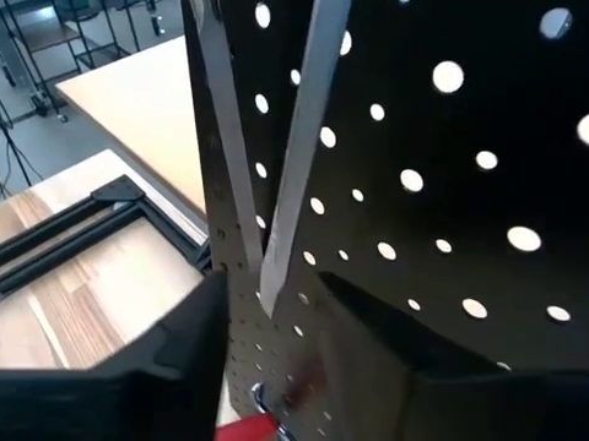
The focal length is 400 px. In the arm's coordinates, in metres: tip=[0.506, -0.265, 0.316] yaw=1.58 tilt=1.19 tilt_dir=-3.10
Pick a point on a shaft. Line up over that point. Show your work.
Shaft: pixel (296, 136)
Going straight down, the gripper lands: below the image
Gap right in the image ≈ 0.007 m
Gap up in the image ≈ 0.027 m
Image right, in the arm's axes = (cos(yaw), sin(yaw)) = (cos(1.58), sin(1.58)) = (-0.009, 1.000)
Image up, in the arm's axes = (-sin(yaw), cos(yaw)) = (-1.000, -0.009)
Move = gap right * image right + gap up * image up = 0.007 * (-0.009, 1.000) + 0.027 * (-1.000, -0.009) = (-0.027, 0.007) m
Target = tip + move = (0.506, -0.265) + (-0.027, 0.007) = (0.479, -0.258) m
Distance to move = sqrt((-0.027)^2 + 0.007^2) = 0.028 m
Lined up before moving (within 0.02 m)? 0.028 >= 0.02, so no
